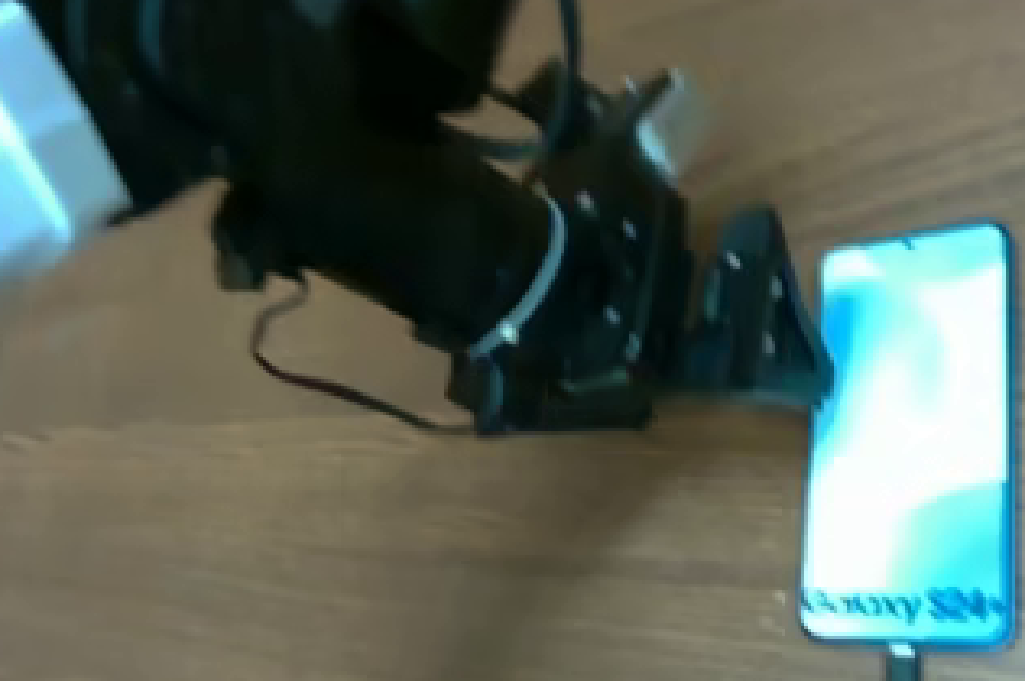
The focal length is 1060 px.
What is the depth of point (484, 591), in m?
0.485
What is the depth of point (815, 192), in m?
0.453
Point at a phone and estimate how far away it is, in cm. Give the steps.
Location: (909, 484)
Endpoints: (908, 238), (908, 643)
Size in the image = 643 - 238 = 405 px
Real size ≈ 15.6 cm
Distance = focal length × real size / size in the image = 1060 × 15.6 / 405 = 40.8 cm
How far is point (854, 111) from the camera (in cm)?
45.4
